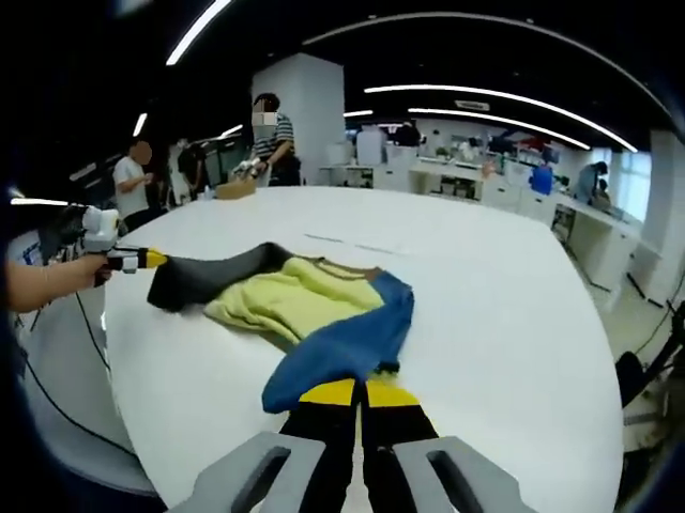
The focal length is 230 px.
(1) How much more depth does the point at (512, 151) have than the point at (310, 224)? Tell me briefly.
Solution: Approximately 297.6 cm.
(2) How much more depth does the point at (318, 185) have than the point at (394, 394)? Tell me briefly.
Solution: Approximately 266.2 cm.
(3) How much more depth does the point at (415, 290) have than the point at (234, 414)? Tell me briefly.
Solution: Approximately 17.2 cm.
